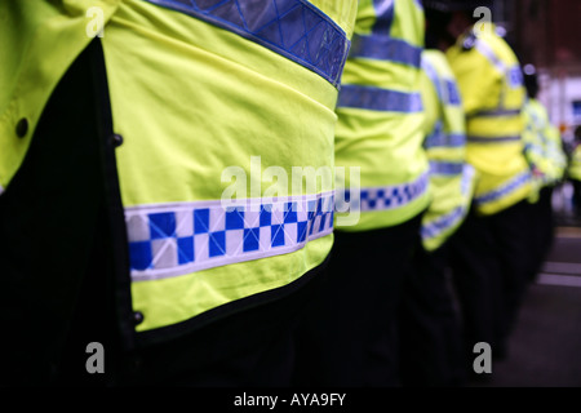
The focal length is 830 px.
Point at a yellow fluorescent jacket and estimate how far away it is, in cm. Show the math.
Position in the image: (444, 152)
Opposite edges: (439, 52), (447, 238)
Size in the image = √((447 - 439)² + (238 - 52)²) = 186 px
Actual size ≈ 67.5 cm
Distance = focal length · actual size / size in the image = 830 · 67.5 / 186 = 301.2 cm
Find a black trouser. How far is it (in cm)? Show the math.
Position in the image: (358, 310)
Opposite edges: (332, 385), (390, 227)
Size in the image = √((390 - 332)² + (385 - 227)²) = 168 px
Actual size ≈ 45.8 cm
Distance = focal length · actual size / size in the image = 830 · 45.8 / 168 = 226.3 cm
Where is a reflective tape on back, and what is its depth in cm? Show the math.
Position in the image: (221, 231)
Opposite edges: (131, 247), (332, 216)
Size in the image = √((332 - 131)² + (247 - 216)²) = 203 px
Actual size ≈ 38.8 cm
Distance = focal length · actual size / size in the image = 830 · 38.8 / 203 = 158.6 cm
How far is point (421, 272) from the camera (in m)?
2.936
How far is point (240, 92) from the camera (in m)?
1.580
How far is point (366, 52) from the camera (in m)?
2.174
